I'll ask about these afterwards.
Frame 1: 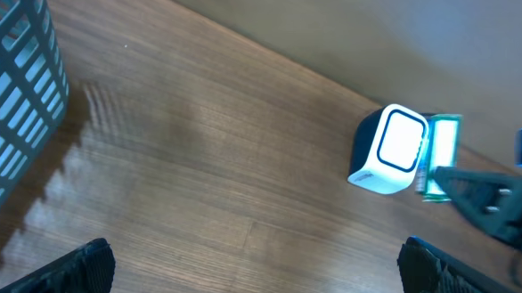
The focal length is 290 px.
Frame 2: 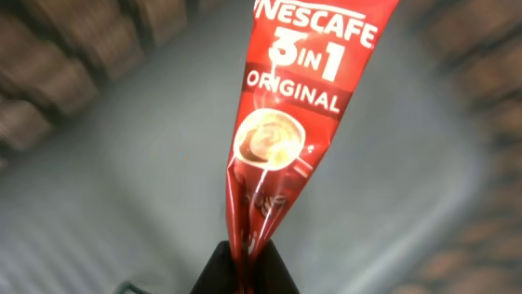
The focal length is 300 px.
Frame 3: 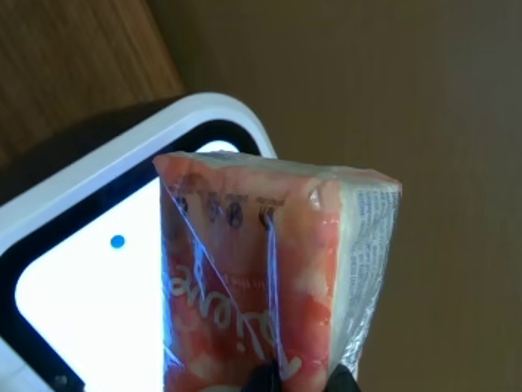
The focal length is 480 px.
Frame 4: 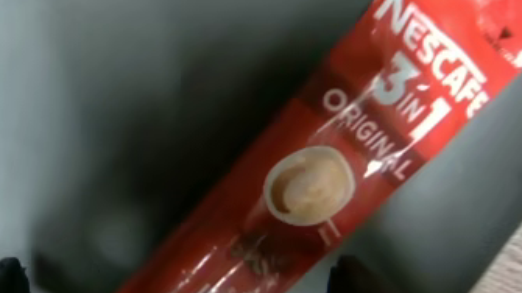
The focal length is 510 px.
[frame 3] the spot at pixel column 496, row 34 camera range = 6.6 inches.
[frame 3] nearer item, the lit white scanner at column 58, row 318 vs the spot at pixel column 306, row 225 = The spot at pixel column 306, row 225.
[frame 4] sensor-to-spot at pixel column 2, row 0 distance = 3.4 inches.
